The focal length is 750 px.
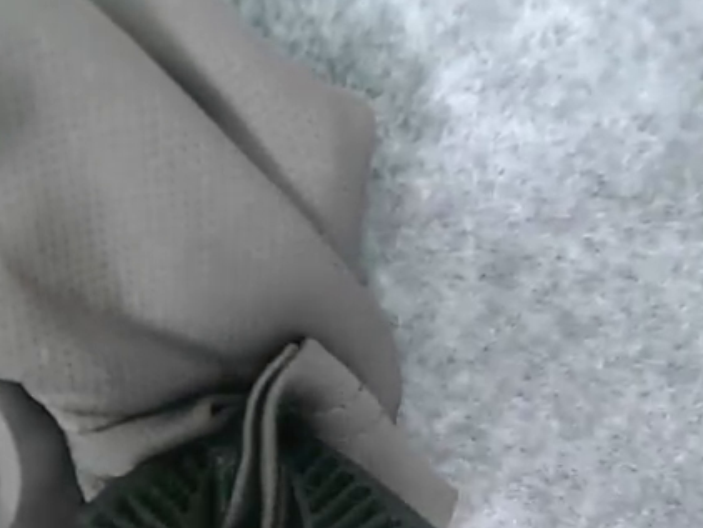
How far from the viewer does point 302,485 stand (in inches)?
4.36

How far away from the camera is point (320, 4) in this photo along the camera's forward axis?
11.5cm

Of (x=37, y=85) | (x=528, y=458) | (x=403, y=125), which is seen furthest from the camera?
(x=528, y=458)

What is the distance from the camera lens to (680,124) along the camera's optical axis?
124mm

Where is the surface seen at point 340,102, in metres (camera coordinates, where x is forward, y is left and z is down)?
(0.113, 0.002, -0.024)

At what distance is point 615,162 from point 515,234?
0.062 feet

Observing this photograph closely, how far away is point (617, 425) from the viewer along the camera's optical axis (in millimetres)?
140

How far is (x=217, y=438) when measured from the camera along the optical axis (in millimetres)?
120

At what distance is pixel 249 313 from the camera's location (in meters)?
0.11

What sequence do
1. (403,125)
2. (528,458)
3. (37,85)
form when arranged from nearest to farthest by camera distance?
(37,85) → (403,125) → (528,458)

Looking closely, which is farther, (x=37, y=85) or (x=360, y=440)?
(x=360, y=440)

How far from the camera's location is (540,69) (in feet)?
0.39

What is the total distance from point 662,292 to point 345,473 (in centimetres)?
6.4

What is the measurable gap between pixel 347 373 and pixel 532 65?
5.6 centimetres

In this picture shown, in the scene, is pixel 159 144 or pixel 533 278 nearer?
pixel 159 144

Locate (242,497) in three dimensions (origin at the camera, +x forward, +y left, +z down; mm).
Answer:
(118, 17, 37)

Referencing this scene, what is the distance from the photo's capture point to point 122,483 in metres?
0.10

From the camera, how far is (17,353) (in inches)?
4.18

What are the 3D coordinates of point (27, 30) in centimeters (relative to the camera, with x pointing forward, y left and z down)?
(9.6, 4.1, -3.0)

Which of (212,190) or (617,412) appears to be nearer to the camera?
(212,190)

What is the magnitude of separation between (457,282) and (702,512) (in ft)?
0.23

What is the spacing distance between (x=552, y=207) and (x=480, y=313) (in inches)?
0.84

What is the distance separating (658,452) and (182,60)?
0.359 feet
